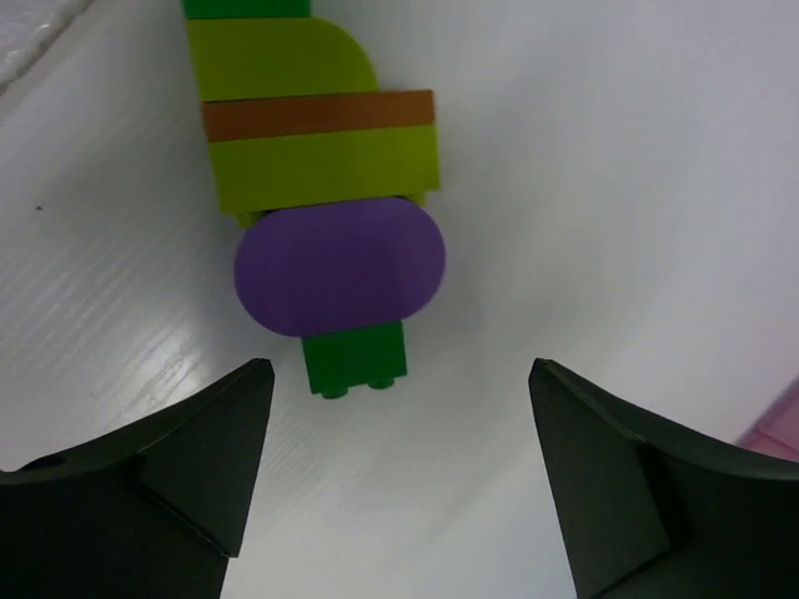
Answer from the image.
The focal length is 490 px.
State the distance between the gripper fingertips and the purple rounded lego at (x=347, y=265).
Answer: 37 millimetres
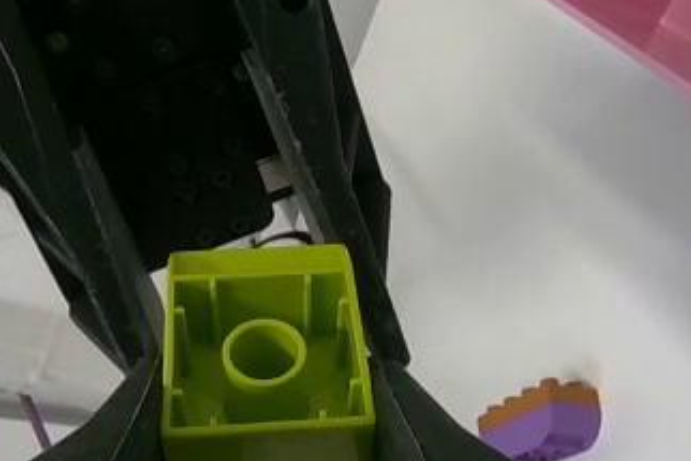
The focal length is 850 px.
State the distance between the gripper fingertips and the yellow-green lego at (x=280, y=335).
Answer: 15 millimetres
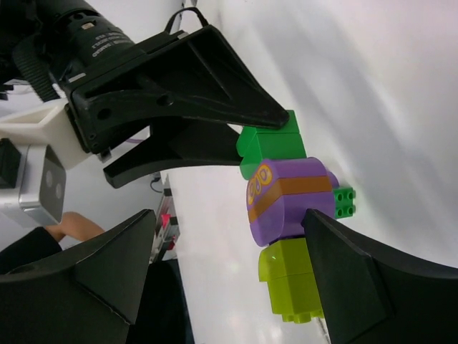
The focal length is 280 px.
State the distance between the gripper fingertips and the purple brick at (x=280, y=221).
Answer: 28 millimetres
